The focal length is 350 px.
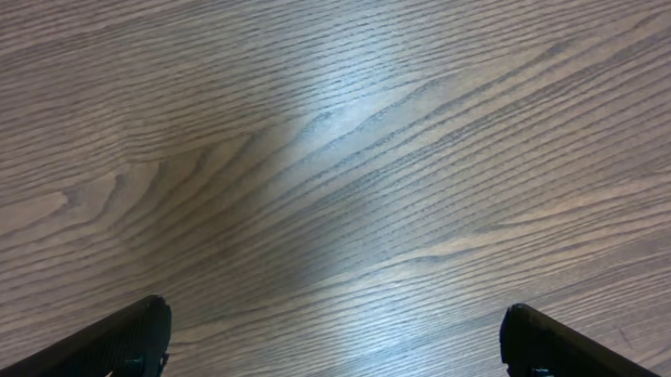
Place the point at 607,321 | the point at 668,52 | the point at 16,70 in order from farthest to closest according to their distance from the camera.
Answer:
the point at 607,321, the point at 668,52, the point at 16,70

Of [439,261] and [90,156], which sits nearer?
[90,156]

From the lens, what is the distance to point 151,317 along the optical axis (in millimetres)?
86

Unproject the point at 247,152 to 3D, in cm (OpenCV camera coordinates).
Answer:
(-6.1, -2.5, 24.4)

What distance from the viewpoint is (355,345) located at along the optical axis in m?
0.279

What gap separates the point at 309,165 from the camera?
0.821 ft

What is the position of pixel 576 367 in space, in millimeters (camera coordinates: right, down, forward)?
(46, 35, 66)

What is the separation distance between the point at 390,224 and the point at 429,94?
99 mm

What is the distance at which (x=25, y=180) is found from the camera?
231 mm

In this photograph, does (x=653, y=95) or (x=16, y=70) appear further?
(x=653, y=95)

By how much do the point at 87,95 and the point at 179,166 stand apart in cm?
7.1

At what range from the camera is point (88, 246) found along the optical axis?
0.243m

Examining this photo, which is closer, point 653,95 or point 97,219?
point 97,219

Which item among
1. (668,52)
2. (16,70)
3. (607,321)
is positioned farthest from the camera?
(607,321)

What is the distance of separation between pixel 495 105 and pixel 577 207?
0.111 metres

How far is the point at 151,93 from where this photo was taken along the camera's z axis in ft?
0.758

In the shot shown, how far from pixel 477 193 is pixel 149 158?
238mm

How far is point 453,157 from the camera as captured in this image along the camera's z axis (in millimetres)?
261

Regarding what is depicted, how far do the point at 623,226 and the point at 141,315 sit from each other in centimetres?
35.3

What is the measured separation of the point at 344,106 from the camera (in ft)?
0.807

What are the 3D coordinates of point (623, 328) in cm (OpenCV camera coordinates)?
(25.6, 12.5, 30.6)

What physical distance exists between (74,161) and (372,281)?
22.4 centimetres

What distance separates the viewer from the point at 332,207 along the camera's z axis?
0.845ft
